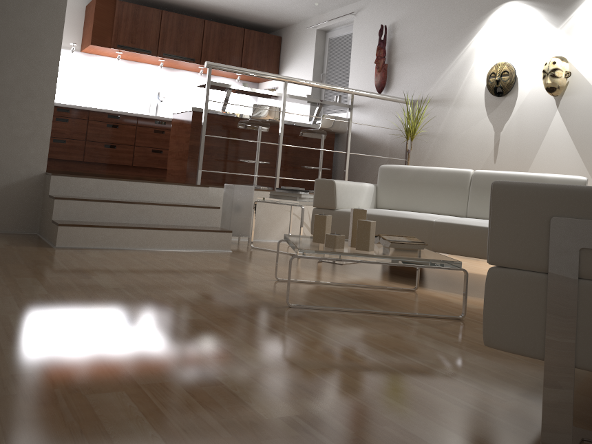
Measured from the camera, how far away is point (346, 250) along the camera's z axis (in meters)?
2.78

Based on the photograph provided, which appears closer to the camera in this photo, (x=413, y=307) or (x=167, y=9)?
(x=413, y=307)

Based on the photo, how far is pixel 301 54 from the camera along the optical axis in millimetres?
8136

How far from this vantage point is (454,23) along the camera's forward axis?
569 centimetres

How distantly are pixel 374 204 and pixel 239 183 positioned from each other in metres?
2.38

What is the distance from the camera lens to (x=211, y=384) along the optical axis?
5.32 feet

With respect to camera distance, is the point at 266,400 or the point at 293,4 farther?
the point at 293,4

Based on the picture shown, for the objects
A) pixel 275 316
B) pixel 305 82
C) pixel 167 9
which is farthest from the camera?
pixel 167 9

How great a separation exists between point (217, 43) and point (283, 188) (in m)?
4.13

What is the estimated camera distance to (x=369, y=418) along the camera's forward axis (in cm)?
150

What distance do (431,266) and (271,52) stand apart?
6469 millimetres

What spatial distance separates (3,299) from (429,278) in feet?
8.46

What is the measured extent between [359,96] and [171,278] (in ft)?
14.6

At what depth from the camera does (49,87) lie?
14.2ft

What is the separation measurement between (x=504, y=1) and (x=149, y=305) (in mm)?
4314

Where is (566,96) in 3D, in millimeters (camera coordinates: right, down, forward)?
(2122, -983, 4678)

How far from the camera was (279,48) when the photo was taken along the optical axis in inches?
339

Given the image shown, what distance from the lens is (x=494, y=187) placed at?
1.46m

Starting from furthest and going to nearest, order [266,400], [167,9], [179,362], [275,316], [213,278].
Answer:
1. [167,9]
2. [213,278]
3. [275,316]
4. [179,362]
5. [266,400]

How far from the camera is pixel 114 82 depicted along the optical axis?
8.06 meters

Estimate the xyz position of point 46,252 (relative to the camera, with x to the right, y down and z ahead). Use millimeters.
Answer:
(-1459, 177, 3563)

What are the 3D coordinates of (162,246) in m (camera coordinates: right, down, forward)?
(-0.91, 0.16, 4.15)

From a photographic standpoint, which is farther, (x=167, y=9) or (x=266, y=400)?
(x=167, y=9)
